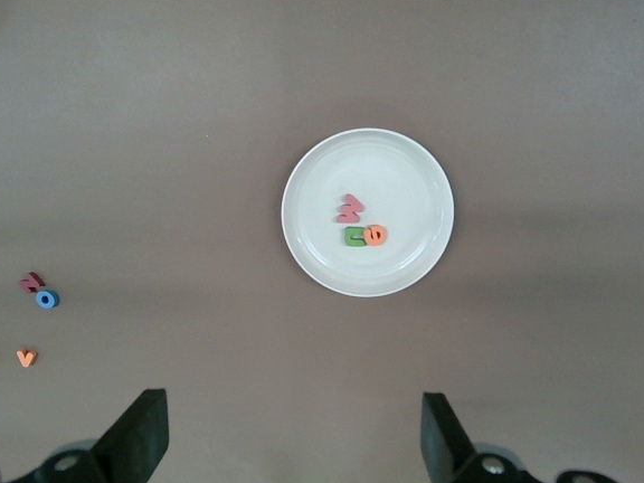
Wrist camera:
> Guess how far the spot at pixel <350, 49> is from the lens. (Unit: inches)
18.8 in
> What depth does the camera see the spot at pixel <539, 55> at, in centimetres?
46.4 cm
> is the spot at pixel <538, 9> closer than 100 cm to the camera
yes
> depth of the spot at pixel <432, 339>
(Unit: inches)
22.1 in
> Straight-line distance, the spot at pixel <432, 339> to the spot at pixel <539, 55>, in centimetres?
35.6 cm
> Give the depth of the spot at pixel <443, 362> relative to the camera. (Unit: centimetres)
56.8 cm
